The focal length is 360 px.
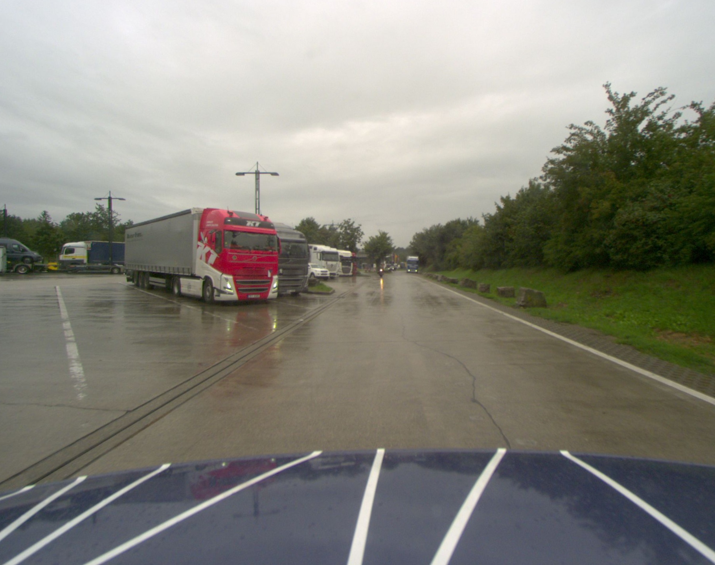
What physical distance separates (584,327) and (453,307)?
478cm

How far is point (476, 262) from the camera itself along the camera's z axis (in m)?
33.6

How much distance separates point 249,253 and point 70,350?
7.35m

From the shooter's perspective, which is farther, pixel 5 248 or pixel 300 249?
pixel 5 248

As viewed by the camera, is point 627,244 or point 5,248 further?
point 5,248

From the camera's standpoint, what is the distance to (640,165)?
13005 millimetres

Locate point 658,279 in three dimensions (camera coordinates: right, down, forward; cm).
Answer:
(941, -9, 1053)

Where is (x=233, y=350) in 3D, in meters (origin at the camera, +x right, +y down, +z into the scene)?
(-2.53, 1.39, 7.65)

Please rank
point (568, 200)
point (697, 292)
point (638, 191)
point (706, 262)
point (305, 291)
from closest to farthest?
point (697, 292)
point (706, 262)
point (638, 191)
point (568, 200)
point (305, 291)

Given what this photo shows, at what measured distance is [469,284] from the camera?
24247mm

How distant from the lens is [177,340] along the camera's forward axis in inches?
333

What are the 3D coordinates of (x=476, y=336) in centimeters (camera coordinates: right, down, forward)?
(272, 122, 801)

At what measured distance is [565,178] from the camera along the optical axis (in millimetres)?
14275

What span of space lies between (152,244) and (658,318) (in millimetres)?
22451

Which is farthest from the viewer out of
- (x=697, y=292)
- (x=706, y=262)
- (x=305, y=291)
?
(x=305, y=291)

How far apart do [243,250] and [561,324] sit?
11.3 metres

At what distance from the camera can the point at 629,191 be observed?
40.1 feet

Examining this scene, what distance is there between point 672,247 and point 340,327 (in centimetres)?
1059

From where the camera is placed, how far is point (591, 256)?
567 inches

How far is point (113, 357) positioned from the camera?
22.9 ft

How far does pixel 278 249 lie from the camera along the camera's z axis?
1550 centimetres

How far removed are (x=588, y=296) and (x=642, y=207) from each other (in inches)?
141

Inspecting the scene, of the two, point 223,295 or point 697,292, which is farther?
point 223,295
